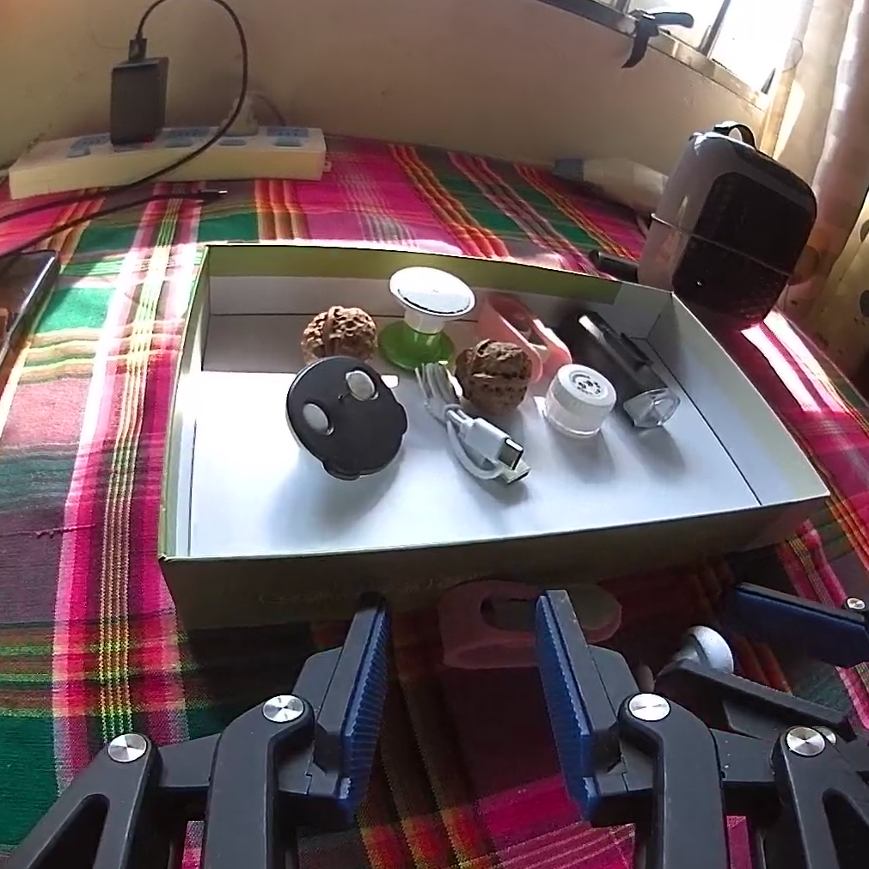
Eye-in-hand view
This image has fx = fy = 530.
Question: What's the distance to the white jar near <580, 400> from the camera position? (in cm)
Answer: Roughly 20.3 cm

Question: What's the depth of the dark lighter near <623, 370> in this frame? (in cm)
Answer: Roughly 22.7 cm

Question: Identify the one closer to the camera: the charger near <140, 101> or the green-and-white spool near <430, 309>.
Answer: The green-and-white spool

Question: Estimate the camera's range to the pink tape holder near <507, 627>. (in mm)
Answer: Roughly 131 mm

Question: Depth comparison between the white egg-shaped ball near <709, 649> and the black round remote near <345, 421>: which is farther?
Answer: The black round remote

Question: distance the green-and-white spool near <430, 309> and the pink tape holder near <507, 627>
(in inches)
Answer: Roughly 4.7 in

